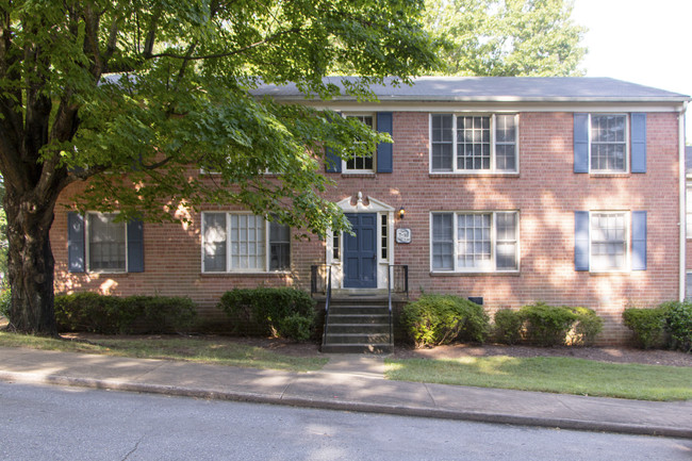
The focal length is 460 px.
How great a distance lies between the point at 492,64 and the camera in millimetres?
27062

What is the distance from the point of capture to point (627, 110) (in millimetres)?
12344

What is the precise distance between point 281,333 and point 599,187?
30.4ft

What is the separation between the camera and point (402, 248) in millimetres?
12438

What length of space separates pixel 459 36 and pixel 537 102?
15566 mm

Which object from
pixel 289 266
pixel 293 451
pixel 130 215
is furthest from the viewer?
pixel 289 266

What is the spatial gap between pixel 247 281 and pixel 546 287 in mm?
7991

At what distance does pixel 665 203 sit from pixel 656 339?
3597 millimetres

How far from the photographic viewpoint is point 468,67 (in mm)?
25938

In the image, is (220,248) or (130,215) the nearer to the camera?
(130,215)

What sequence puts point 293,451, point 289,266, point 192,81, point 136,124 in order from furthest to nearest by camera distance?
point 289,266, point 192,81, point 136,124, point 293,451

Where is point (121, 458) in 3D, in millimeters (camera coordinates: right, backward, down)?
(-1965, -4070, 1998)

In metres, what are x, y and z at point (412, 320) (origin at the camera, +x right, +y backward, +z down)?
(1.57, -10.96, 2.14)

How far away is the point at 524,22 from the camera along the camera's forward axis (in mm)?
29047

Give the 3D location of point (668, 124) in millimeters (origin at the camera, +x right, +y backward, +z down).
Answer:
(8603, -12398, -2844)

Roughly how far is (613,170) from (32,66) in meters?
13.4

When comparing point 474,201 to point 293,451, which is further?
point 474,201

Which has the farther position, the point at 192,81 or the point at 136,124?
the point at 192,81

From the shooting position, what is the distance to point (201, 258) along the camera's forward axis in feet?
40.7

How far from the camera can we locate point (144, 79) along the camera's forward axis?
26.8ft

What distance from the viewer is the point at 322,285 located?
12.4 meters

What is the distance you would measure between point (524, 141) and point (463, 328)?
17.3ft

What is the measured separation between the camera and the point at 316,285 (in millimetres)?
12305
